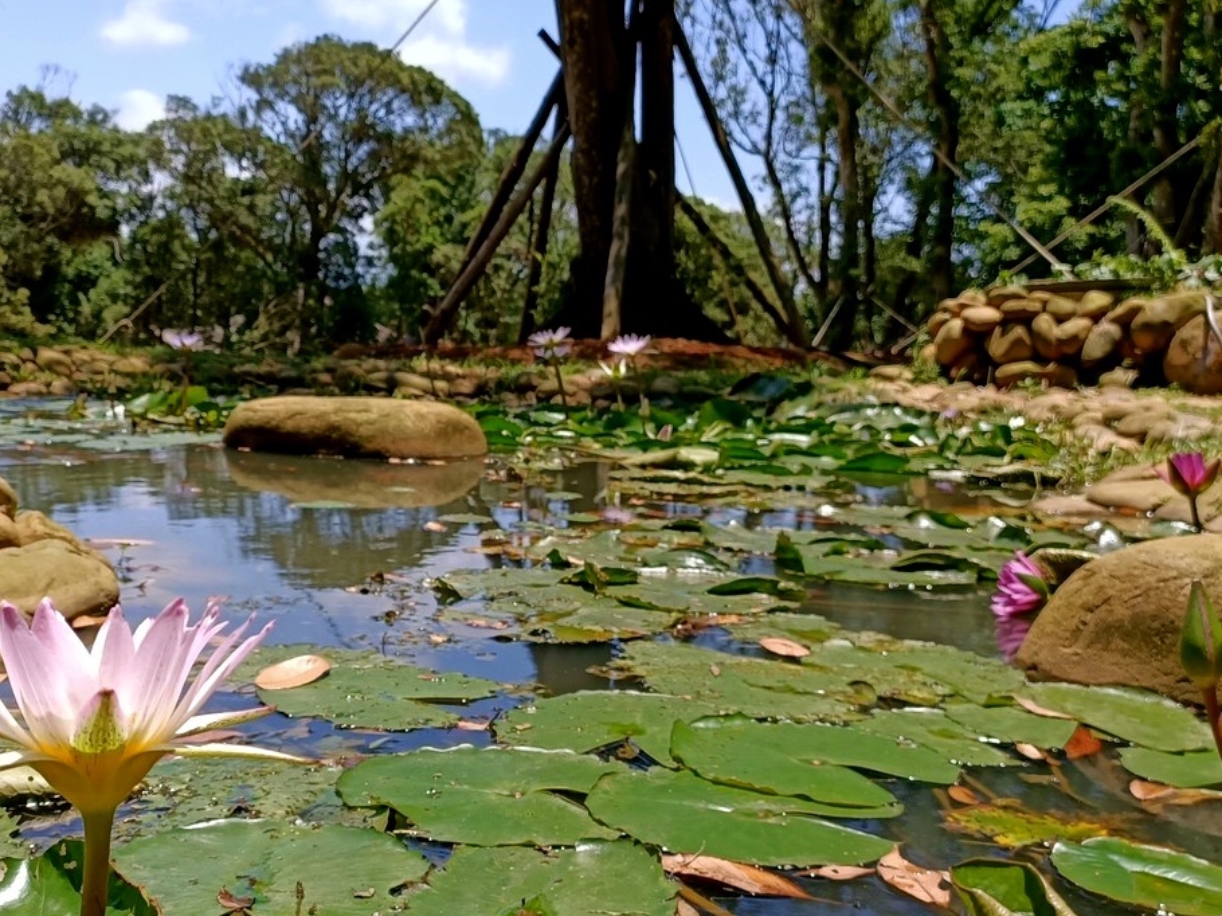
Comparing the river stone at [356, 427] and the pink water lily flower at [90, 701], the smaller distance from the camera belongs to the pink water lily flower.
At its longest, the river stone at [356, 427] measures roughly 67.5 centimeters.
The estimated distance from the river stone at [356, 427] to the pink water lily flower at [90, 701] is 331.1 centimeters.
